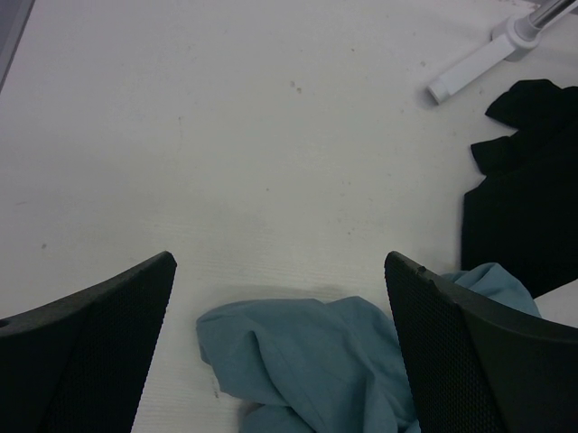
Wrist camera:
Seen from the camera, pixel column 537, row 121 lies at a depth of eighteen inches.
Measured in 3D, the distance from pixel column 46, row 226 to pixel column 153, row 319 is eleven inches.
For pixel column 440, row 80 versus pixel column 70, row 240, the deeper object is pixel column 440, row 80.
